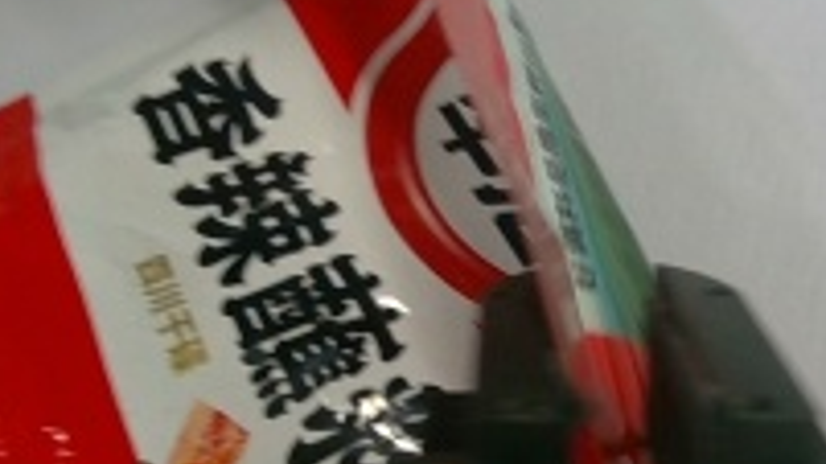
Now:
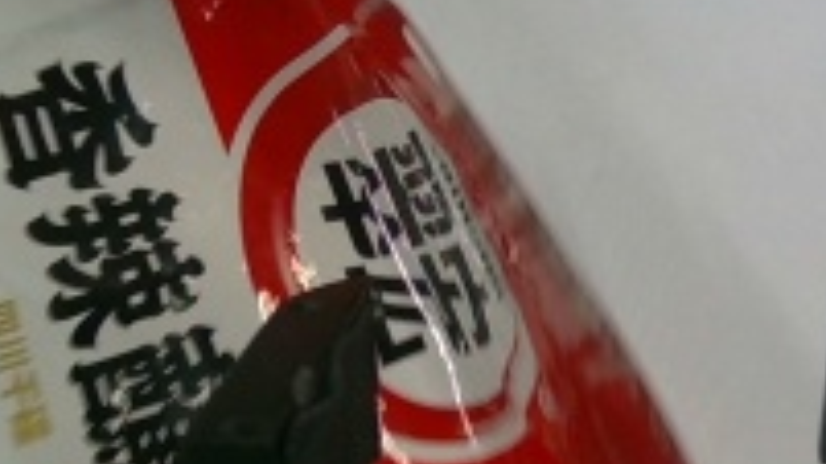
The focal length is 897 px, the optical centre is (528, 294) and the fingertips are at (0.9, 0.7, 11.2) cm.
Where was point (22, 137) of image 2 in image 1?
[165, 126]
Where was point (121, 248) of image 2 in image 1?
[260, 201]
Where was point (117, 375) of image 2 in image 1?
[266, 304]
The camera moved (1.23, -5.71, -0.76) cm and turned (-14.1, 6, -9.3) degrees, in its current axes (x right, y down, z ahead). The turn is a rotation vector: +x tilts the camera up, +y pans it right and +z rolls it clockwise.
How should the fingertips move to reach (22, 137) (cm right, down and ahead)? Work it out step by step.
Same point in image 1: (165, 126)
Lens distortion: small
Without the rotation = (165, 126) rotated by (14.1, -6, 9.3) degrees = (67, -210)
Disparity in y = -210 - 137 = -347 px
Pixels from centre = -210 - 294 = -504 px
Depth = (focal length * move down - pixels from centre * move ahead) / disparity = (897 * (-5.71) - (-504) * (-0.76)) / (-347) = (-5121.87 - 383.04) / (-347) = -5504.91 / (-347) = 15.9 cm
Right of the camera = (x - centre x) * depth / focal length = (22 - 528) * 15.9 / 897 = -9.0 cm
Down from the camera = (y - centre y) * depth / focal length = (137 - 294) * 15.9 / 897 = -2.8 cm
From the fingertips = (right, down, depth) - fingertips = (-9.0, -2.8, 15.9) - (0.9, 0.7, 11.2) = (-9.9, -3.5, 4.7) cm
Between the fingers? no
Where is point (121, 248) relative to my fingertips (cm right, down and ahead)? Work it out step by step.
Same point in image 1: (260, 201)
Lens distortion: small
Without the rotation = (260, 201) rotated by (14.1, -6, 9.3) degrees = (172, -97)
Disparity in y = -97 - 248 = -345 px
Pixels from centre = -97 - 294 = -391 px
Depth = (focal length * move down - pixels from centre * move ahead) / disparity = (897 * (-5.71) - (-391) * (-0.76)) / (-345) = (-5121.87 - 297.16) / (-345) = -5419.03 / (-345) = 15.7 cm
Right of the camera = (x - centre x) * depth / focal length = (121 - 528) * 15.7 / 897 = -7.1 cm
Down from the camera = (y - centre y) * depth / focal length = (248 - 294) * 15.7 / 897 = -0.8 cm
From the fingertips = (right, down, depth) - fingertips = (-7.1, -0.8, 15.7) - (0.9, 0.7, 11.2) = (-8.0, -1.5, 4.5) cm
Between the fingers? no
